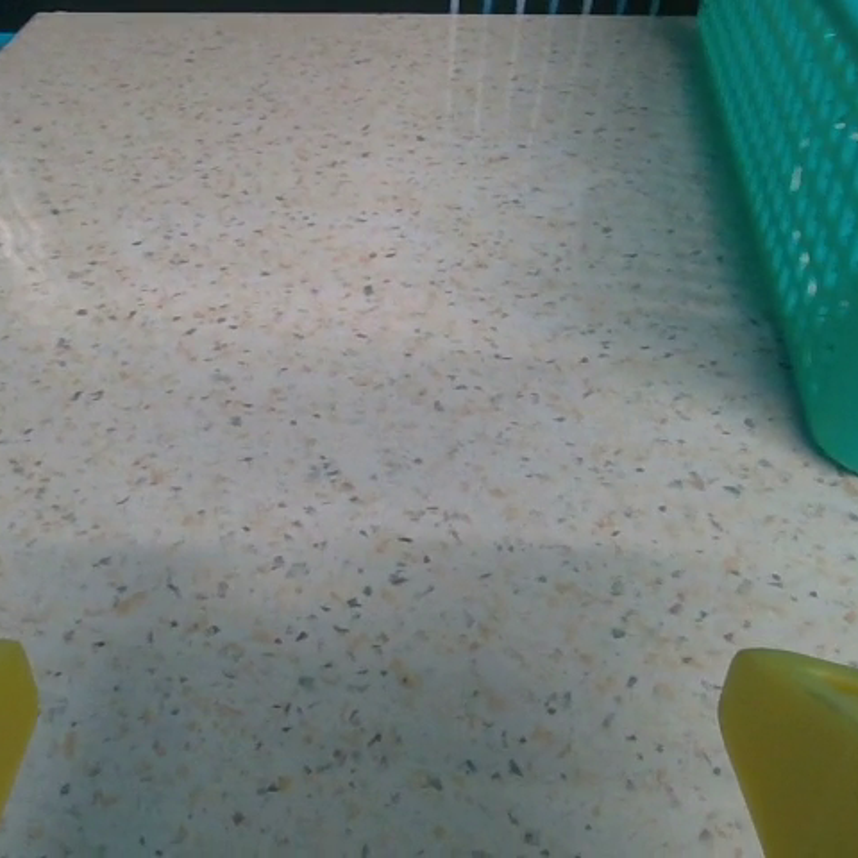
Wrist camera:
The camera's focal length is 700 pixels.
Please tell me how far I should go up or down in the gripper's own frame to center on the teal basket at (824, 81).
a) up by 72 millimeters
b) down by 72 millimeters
a
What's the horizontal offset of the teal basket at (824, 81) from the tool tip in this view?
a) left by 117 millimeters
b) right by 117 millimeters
b
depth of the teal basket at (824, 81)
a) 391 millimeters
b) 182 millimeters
b
